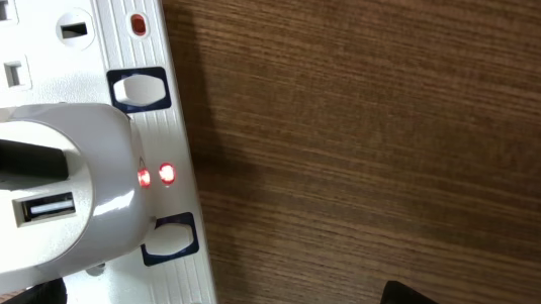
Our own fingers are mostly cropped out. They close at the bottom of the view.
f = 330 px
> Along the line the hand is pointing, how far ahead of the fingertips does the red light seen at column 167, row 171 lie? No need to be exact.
0.03 m
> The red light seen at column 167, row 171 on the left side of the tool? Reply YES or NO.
YES
